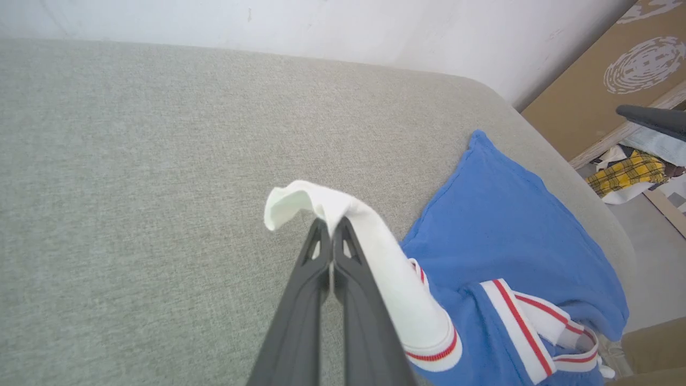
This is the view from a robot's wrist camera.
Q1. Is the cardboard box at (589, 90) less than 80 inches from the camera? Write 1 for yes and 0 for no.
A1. 1

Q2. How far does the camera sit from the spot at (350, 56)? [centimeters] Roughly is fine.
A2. 56 centimeters

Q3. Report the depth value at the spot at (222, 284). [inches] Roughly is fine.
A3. 6 inches

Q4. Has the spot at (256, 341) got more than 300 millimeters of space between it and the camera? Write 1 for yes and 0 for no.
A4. 0

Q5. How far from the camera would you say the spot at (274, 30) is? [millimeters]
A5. 458 millimeters

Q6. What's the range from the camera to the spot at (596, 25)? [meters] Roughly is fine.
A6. 0.81 meters

